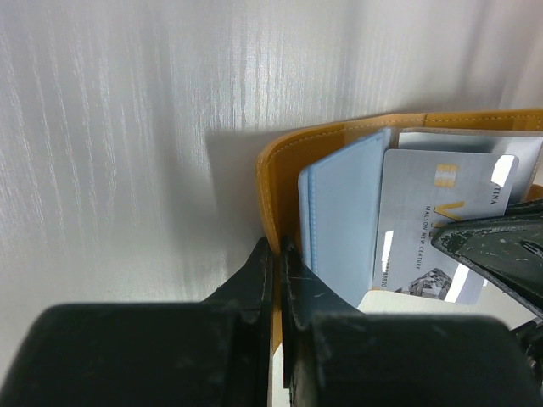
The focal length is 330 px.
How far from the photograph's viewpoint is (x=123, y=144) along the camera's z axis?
10.7 cm

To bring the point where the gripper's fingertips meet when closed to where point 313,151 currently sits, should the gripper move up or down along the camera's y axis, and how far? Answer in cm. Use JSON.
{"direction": "up", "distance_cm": 4.1}

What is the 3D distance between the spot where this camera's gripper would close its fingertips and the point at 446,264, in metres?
0.090

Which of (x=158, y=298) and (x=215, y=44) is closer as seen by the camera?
(x=215, y=44)

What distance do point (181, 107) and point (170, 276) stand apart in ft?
0.222

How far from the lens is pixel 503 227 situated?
0.476 ft

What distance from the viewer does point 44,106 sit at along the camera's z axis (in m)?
0.094

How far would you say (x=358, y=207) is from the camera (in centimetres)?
14.5

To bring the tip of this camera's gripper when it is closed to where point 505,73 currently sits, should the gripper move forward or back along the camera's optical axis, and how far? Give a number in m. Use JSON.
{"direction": "forward", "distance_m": 0.030}

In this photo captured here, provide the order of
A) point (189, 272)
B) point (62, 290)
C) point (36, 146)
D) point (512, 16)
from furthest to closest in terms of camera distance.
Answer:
point (512, 16) > point (189, 272) > point (62, 290) > point (36, 146)

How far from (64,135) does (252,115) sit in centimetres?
6.2

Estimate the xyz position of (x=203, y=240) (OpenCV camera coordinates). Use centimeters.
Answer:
(-3.0, 1.5, 13.5)

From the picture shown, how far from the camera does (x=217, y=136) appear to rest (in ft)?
0.395

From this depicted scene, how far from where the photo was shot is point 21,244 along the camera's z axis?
10.5cm

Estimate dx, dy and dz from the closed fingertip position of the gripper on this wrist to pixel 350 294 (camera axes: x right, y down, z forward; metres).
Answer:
(0.036, 0.026, 0.015)

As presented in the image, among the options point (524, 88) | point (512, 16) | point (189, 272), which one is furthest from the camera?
point (524, 88)

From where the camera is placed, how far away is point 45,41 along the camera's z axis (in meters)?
0.088

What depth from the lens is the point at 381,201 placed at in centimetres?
16.3

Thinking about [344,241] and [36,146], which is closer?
[36,146]

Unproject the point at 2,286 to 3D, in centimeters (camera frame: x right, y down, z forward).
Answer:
(-9.0, 2.7, 10.8)

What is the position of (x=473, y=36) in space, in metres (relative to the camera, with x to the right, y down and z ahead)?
(0.095, -0.080, 0.157)

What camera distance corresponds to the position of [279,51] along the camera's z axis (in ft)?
0.388

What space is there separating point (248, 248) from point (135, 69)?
83mm

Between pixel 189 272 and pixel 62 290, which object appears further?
pixel 189 272

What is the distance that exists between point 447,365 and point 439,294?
16.7 centimetres

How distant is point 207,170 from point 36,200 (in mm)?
55

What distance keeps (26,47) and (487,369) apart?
0.117 m
